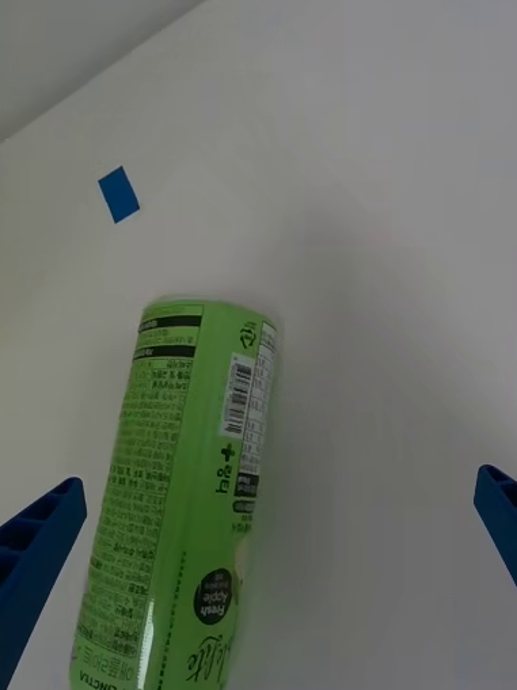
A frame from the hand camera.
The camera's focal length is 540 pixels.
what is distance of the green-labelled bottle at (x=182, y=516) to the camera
About 20.1cm.
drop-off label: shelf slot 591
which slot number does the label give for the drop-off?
The label gives slot 591.
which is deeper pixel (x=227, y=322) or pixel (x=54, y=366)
Pixel (x=54, y=366).
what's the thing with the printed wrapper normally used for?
Holding a drink
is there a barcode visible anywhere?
Yes, there's a barcode on the green label.
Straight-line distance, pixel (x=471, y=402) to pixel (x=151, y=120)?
About 26.0cm.
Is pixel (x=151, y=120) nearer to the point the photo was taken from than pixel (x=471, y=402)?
No.
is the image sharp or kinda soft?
It's a bit soft and grainy, though the larger print is still readable.
